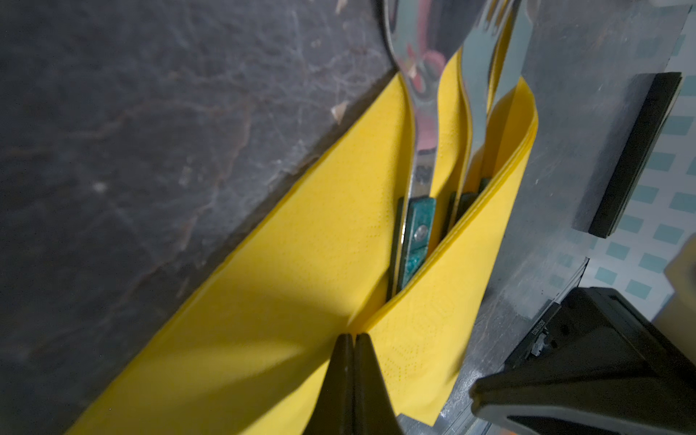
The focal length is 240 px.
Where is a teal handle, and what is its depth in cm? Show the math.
Location: (421, 206)
Endpoints: (411, 278), (423, 197)
Size in pixels = sqrt((423 - 411)**2 + (278 - 197)**2) = 82 px
Real size ~ 3.1 cm
Depth = focal length * real size / size in pixels = 240 * 3.1 / 82 = 9.1 cm
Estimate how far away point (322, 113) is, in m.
0.065
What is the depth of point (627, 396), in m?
0.108
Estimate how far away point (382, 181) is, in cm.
8.0
